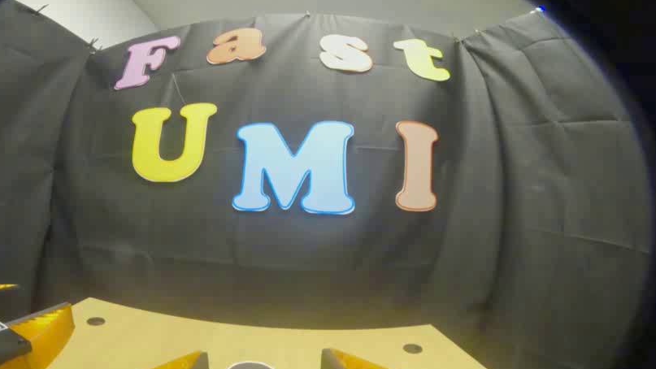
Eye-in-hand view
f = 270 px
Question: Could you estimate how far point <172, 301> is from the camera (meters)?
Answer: 0.669 m.

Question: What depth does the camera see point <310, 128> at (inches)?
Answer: 31.9 in.

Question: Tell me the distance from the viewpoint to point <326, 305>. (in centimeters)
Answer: 71.6 cm.

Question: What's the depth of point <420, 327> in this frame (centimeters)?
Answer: 64.6 cm.

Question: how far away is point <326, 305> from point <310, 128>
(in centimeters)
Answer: 62.4 cm.

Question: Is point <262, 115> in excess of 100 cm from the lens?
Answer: No.

